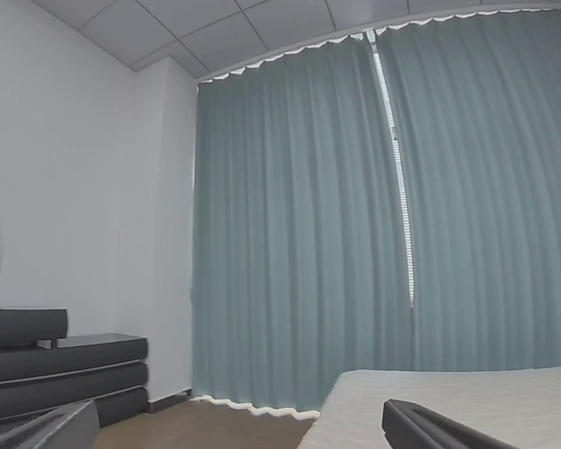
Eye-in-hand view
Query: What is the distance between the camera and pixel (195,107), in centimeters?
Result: It's 281.6 centimeters away.
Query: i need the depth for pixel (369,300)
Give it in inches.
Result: Close to 78.1 inches.
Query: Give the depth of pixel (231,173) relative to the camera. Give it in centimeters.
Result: Approximately 254.8 centimeters.
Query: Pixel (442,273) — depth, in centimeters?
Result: About 184.4 centimeters from the camera.
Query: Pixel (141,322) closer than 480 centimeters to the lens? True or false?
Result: true
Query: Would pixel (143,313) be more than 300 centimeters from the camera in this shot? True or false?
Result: false
